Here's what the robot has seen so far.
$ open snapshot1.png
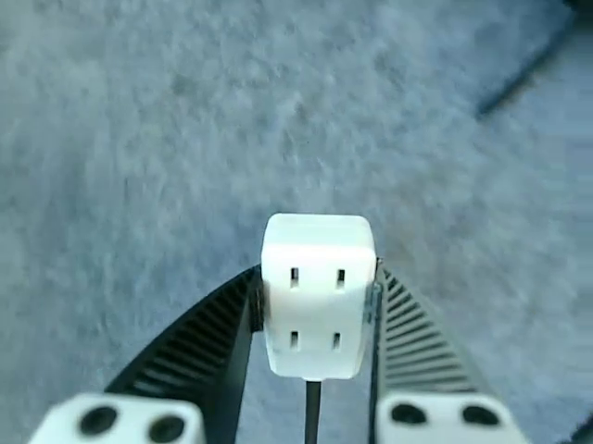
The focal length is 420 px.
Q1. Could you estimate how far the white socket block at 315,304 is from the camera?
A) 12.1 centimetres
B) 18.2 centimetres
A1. A

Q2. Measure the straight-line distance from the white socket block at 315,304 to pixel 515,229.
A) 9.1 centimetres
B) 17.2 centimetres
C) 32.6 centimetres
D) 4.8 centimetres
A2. A

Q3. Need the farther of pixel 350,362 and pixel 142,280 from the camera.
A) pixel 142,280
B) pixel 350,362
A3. A

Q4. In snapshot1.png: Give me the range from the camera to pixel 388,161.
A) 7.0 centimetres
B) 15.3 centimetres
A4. B

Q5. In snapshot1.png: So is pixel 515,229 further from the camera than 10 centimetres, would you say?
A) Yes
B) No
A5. A

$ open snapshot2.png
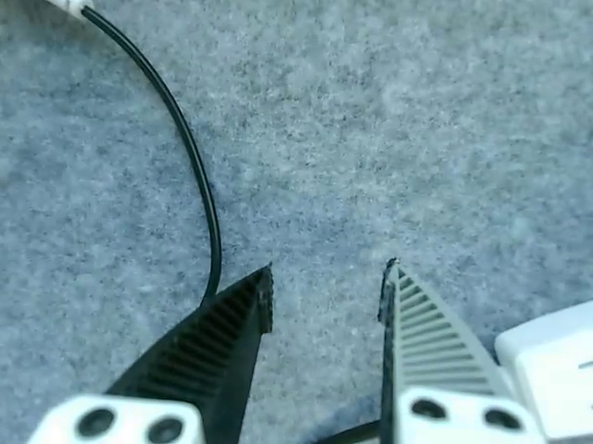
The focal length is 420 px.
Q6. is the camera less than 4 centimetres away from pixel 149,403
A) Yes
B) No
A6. B

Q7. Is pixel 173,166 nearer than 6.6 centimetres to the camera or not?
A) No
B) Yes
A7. A

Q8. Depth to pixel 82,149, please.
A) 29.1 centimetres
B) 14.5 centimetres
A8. B

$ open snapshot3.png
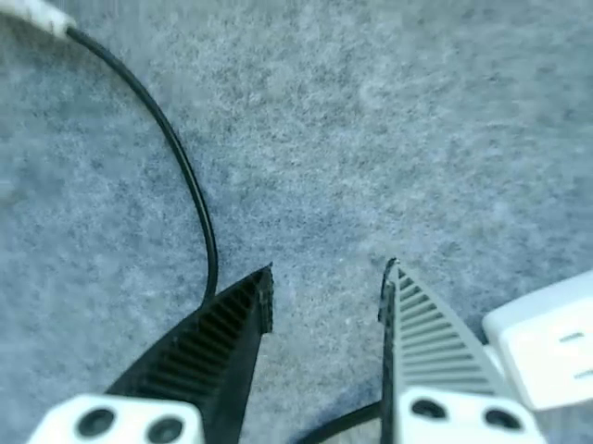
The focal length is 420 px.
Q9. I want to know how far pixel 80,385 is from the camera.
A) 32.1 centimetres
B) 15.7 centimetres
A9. B

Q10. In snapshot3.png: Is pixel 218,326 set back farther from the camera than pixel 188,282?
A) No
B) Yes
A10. A

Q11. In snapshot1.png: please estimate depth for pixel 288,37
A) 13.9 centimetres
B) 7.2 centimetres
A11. A

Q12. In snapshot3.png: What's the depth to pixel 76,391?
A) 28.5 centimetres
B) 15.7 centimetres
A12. B

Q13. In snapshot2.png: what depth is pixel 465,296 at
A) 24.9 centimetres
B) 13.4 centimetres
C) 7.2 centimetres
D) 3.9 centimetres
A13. B

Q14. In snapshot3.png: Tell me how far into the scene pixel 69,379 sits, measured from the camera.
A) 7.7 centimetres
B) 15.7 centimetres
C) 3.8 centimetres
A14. B

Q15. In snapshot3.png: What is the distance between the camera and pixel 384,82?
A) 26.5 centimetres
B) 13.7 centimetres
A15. B

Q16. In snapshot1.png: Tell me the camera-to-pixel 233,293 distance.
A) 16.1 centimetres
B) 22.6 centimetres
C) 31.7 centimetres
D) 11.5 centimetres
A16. D

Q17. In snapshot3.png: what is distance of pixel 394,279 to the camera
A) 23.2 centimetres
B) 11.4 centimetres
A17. B

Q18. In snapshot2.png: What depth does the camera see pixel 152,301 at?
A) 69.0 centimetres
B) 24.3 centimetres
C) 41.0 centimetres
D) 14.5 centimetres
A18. D

